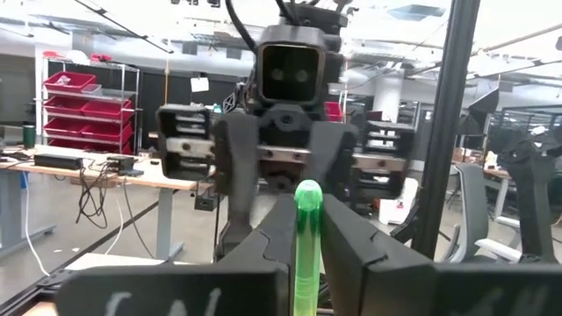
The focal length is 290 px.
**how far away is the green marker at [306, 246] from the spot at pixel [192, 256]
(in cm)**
259.0 cm

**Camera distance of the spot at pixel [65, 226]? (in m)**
2.705 m

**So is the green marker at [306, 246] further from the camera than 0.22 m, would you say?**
no

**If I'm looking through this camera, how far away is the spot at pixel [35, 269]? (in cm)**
202.3 cm

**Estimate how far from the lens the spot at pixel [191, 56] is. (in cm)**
479.7 cm

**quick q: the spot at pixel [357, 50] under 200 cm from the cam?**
no

